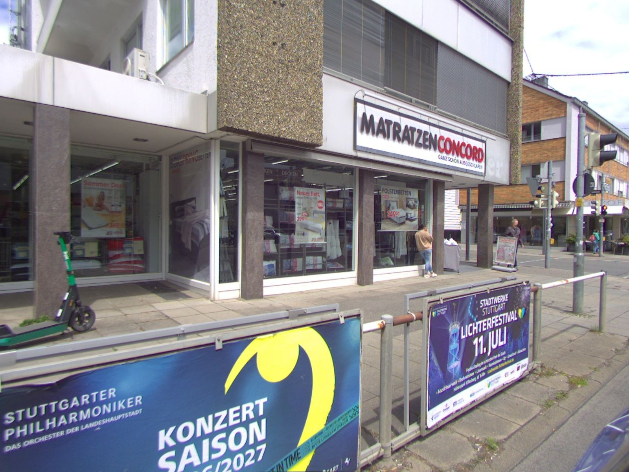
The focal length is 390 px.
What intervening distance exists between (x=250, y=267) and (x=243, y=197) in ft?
4.18

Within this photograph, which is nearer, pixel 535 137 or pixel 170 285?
pixel 170 285

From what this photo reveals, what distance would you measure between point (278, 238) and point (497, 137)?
8.75 m

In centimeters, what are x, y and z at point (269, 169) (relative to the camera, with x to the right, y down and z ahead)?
(-103, -146, 885)

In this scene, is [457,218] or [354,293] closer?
[354,293]

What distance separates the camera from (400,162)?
9881 mm

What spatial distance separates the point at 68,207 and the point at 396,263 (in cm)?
898

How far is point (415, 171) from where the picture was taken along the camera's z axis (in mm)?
10256

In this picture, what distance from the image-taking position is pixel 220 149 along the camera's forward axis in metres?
8.44

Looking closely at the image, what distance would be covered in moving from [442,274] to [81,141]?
31.3 ft

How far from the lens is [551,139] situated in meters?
26.4

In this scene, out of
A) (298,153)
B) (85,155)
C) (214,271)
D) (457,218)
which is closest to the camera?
(214,271)

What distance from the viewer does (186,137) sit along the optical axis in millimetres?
7210

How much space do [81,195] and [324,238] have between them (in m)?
5.53

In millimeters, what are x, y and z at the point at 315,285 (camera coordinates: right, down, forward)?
(26, 1064, 8663)

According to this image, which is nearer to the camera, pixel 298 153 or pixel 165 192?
pixel 298 153

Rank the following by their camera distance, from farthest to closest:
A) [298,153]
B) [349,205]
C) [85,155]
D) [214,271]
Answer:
[349,205] → [85,155] → [298,153] → [214,271]

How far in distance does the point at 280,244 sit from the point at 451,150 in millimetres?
5741

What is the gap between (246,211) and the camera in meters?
7.23

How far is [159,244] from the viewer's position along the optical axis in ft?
29.2

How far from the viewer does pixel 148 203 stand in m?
8.84

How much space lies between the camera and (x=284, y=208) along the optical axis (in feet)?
29.7

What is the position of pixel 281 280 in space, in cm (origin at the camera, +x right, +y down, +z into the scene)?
(-68, 88, 805)
